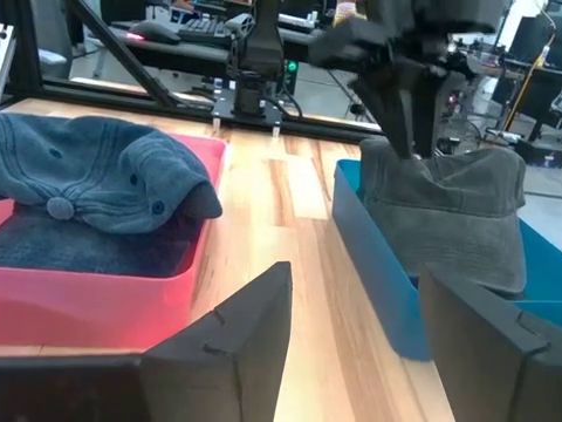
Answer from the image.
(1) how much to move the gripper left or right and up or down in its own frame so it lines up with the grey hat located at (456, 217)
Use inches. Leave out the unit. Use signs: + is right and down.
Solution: +4.3, +2.7
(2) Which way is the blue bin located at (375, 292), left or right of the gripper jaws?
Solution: right
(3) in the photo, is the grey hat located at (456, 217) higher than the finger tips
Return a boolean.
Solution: true
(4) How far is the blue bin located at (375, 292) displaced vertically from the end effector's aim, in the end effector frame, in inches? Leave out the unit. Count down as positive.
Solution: +5.0
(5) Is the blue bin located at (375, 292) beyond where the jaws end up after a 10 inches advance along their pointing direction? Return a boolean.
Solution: false
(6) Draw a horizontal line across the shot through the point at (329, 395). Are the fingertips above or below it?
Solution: above
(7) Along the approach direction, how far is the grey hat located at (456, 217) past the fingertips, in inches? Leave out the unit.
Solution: 8.9
